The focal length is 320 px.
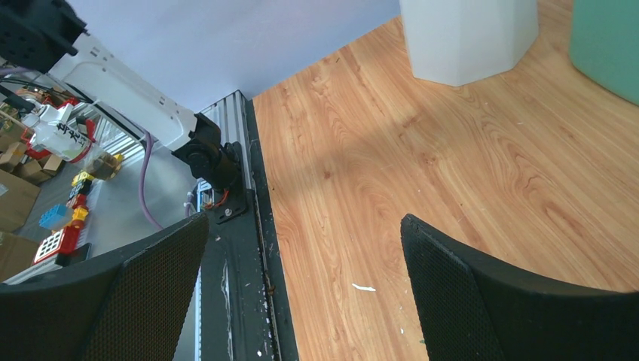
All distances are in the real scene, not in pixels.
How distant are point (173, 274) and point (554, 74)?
588 mm

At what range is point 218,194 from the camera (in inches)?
25.35

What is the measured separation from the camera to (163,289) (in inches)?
4.19

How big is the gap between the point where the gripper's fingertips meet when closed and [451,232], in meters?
0.332

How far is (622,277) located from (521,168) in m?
0.159

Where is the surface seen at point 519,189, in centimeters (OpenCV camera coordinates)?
(26.1, 1.5, 41.4)

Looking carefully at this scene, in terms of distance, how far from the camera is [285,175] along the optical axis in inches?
24.06

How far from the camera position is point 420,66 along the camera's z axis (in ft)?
1.905

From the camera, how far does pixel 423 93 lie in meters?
0.578

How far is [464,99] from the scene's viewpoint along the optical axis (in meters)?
0.531

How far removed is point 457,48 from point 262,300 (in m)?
0.493

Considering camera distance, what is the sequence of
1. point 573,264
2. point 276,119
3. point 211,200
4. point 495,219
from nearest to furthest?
point 573,264
point 495,219
point 211,200
point 276,119

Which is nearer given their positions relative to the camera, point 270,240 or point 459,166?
point 459,166

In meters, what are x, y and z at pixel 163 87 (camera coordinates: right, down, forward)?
(-0.386, -0.230, 0.815)

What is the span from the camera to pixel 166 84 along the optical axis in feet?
2.660

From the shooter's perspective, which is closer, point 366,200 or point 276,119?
point 366,200

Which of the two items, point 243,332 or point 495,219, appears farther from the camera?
point 243,332

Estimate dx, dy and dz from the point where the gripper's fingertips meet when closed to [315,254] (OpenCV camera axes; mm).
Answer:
(4, 95, 340)

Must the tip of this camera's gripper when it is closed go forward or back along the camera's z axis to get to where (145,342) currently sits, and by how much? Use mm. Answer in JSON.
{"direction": "back", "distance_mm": 54}

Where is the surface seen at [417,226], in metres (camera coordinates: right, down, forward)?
(0.040, 0.019, 0.128)

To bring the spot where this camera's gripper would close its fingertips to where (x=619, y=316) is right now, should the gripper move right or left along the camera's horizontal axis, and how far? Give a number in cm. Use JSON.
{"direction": "right", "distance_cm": 4.9}

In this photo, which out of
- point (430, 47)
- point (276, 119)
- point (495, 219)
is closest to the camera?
point (495, 219)

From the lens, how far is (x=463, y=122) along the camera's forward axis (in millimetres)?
508

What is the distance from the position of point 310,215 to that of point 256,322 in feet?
0.589

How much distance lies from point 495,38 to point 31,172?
13.248 feet

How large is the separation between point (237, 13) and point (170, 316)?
0.754 m

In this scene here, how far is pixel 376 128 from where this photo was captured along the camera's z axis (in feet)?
1.903
